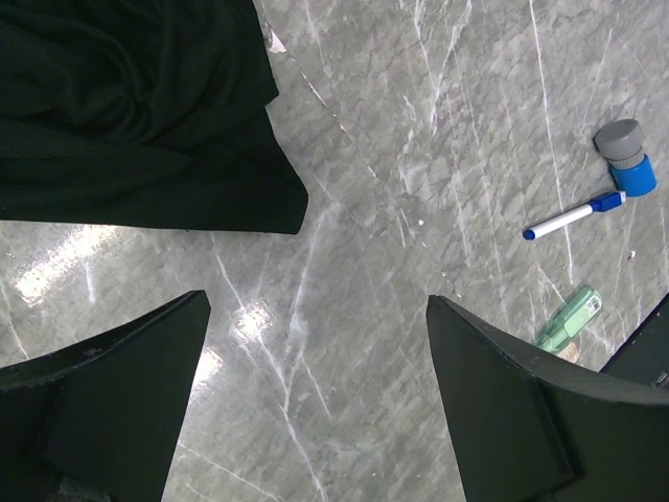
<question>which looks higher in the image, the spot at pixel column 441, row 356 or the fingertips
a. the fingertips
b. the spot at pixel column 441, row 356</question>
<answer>a</answer>
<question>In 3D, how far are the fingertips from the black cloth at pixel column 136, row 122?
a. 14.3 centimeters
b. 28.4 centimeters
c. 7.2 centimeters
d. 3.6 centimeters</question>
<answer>a</answer>
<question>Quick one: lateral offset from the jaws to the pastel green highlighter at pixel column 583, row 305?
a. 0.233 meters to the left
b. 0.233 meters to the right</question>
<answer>b</answer>
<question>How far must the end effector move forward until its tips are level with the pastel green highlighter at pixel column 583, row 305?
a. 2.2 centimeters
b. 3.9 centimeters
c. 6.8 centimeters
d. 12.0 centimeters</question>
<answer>d</answer>
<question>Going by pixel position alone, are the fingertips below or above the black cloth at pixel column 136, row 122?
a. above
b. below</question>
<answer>b</answer>
